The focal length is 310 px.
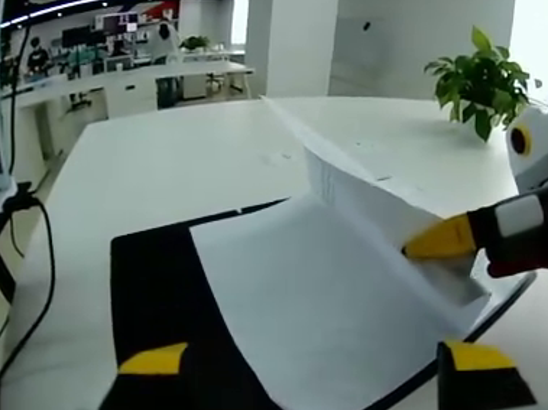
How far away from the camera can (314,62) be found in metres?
2.870

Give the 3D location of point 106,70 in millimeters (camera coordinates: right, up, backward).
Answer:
(-2252, 1739, -3276)

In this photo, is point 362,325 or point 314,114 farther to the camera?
point 314,114

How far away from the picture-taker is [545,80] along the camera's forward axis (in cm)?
153.0

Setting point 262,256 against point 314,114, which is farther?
point 314,114

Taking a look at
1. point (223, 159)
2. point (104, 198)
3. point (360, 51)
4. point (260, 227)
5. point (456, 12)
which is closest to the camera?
point (260, 227)

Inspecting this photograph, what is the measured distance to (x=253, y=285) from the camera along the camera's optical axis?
30.7 centimetres

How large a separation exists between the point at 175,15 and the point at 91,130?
23.794 ft

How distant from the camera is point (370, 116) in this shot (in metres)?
0.986

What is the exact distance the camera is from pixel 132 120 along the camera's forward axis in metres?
0.900

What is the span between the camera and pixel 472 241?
0.541 feet

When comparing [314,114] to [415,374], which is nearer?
[415,374]

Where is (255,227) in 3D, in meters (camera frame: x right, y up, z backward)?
(-0.025, -0.029, -0.395)

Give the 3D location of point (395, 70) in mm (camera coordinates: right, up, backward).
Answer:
(1244, 1450, -2819)

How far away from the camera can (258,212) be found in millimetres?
423

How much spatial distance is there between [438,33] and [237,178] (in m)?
2.833

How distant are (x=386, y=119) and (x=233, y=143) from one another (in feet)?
1.896

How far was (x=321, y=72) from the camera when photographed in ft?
9.740

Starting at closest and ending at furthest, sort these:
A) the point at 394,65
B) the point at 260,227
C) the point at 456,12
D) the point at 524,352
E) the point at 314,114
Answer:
the point at 524,352
the point at 260,227
the point at 314,114
the point at 456,12
the point at 394,65

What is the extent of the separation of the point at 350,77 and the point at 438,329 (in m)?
3.674

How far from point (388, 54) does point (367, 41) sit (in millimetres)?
345

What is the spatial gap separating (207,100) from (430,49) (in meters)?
3.363

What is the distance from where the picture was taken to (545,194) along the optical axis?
141 millimetres
